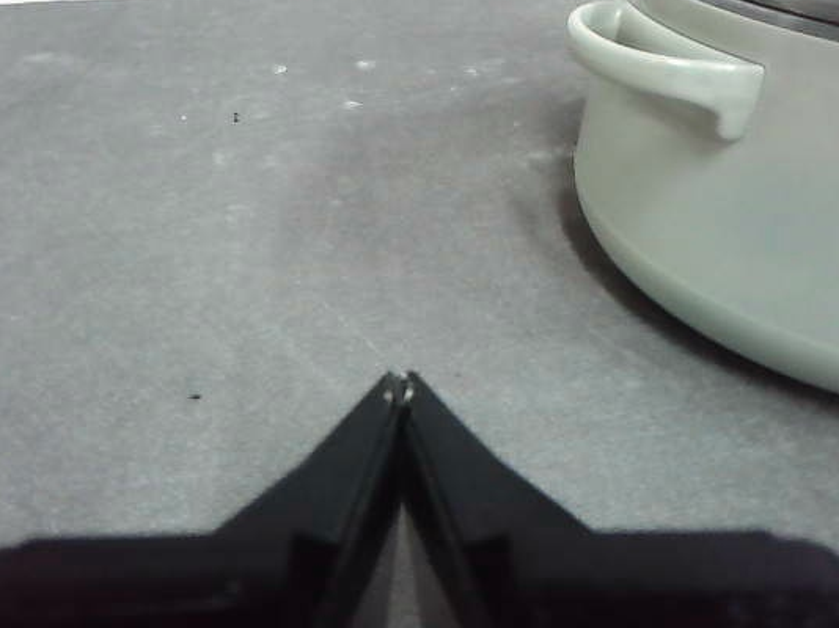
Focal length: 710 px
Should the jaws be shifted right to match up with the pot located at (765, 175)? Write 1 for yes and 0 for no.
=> 1
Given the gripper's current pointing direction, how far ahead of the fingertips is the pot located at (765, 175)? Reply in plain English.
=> The pot located at (765, 175) lies ahead of the gripper tips, along the gripper axis, by 104 mm.
